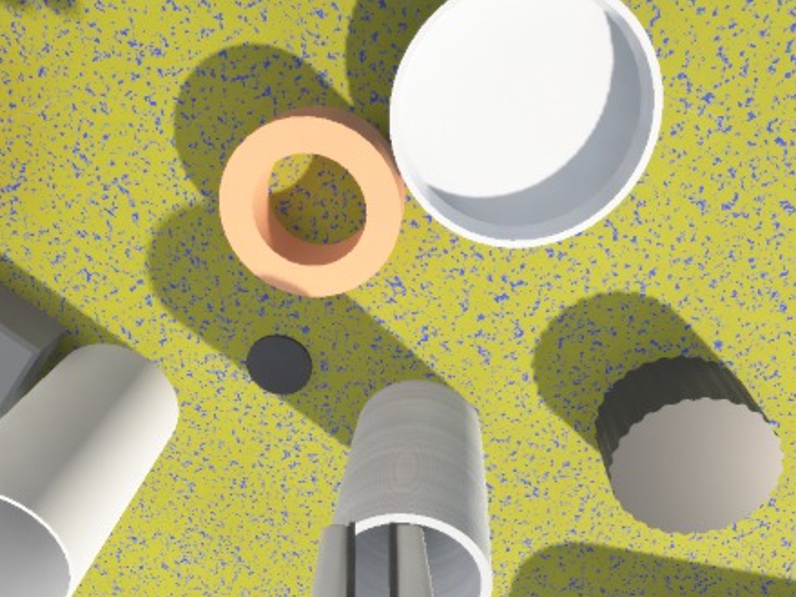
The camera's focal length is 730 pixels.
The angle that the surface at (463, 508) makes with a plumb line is 0 deg.
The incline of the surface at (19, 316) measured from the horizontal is 90 deg.
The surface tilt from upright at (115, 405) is 0 deg.
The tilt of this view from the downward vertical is 23 deg.
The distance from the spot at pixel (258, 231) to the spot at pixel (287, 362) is 0.05 metres.
